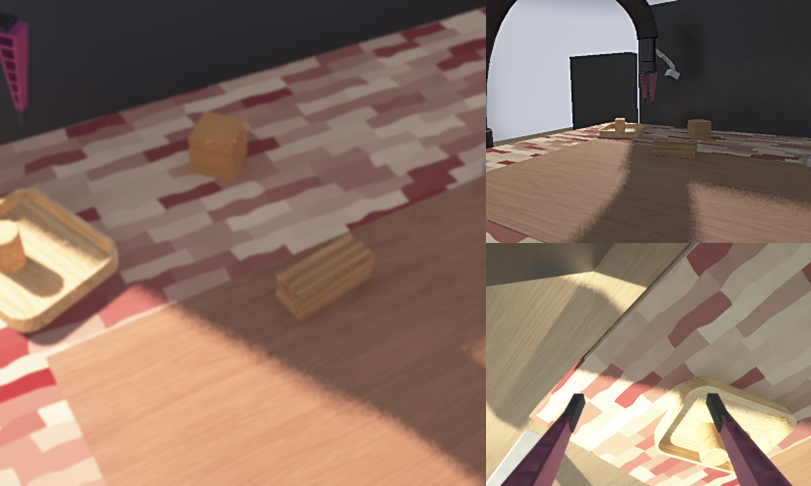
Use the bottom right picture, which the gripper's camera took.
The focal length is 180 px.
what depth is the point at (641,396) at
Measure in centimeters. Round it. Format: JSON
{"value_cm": 20}
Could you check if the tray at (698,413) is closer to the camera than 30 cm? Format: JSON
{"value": true}
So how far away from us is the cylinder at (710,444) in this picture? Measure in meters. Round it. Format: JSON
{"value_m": 0.19}
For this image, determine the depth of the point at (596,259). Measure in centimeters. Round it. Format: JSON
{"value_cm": 81}
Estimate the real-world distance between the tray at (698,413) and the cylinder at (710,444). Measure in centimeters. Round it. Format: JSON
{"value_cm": 3}
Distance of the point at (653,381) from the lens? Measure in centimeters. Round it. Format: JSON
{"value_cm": 19}
